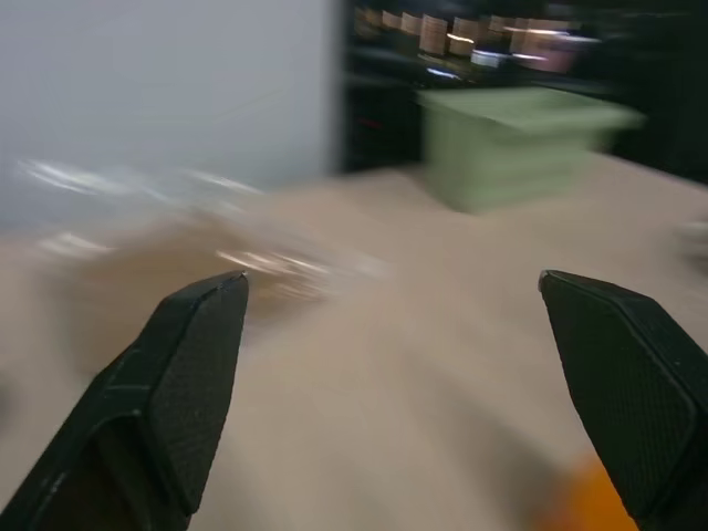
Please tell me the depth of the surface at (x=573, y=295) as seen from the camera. 89 millimetres
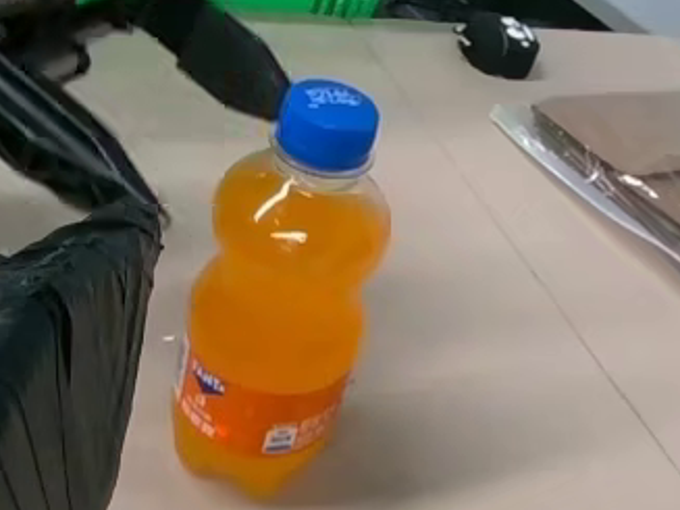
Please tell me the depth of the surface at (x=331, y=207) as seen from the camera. 243 millimetres
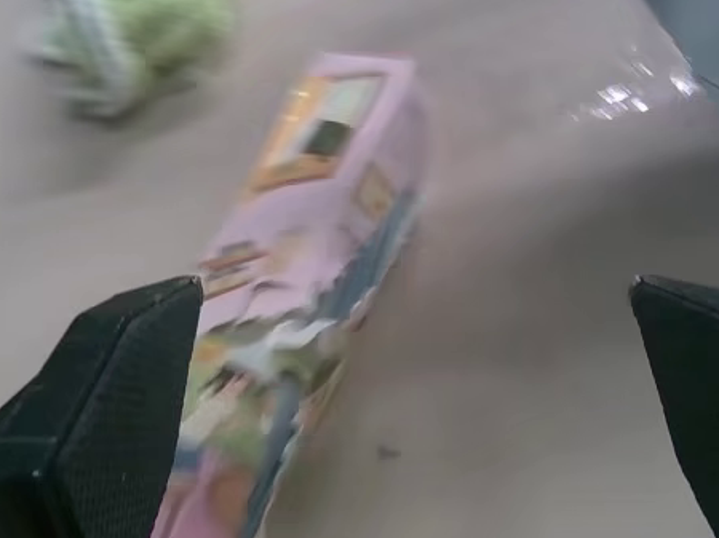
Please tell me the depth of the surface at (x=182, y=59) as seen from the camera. 346 millimetres
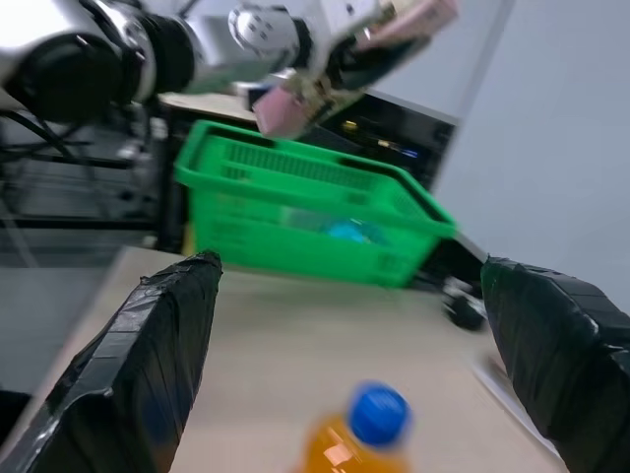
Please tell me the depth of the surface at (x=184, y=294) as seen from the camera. 78 millimetres
